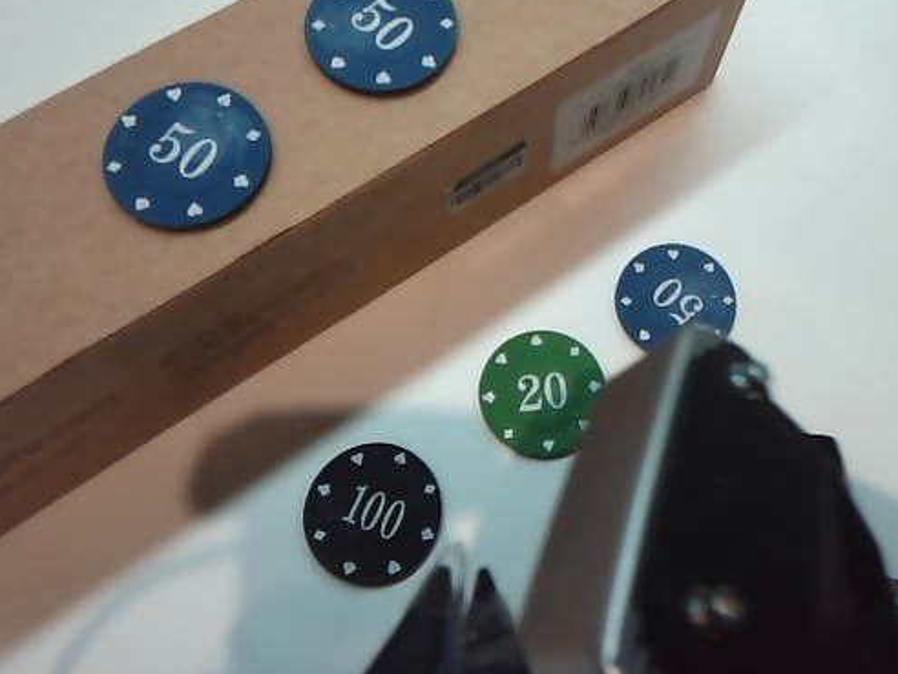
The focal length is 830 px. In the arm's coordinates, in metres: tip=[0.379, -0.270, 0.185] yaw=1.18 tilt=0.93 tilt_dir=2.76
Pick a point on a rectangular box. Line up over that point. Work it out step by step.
Rectangular box: at (305, 176)
Going straight down, the gripper lands at: (505, 626)
Error right in the picture ≈ -0.049 m
Error up in the picture ≈ 0.099 m
Picture right, in the arm's axes = (cos(yaw), sin(yaw)) = (cos(1.18), sin(1.18)) = (0.381, 0.925)
Picture up, in the arm's axes = (-sin(yaw), cos(yaw)) = (-0.925, 0.381)
Move = error right × picture right + error up × picture up = -0.049 × (0.381, 0.925) + 0.099 × (-0.925, 0.381) = (-0.110, -0.008) m
Goal = tip + move = (0.379, -0.270) + (-0.110, -0.008) = (0.269, -0.278) m
Distance to move = √((-0.110)² + (-0.008)²) = 0.110 m
Lined up already (within 0.02 m)? 0.110 ≥ 0.02, so no
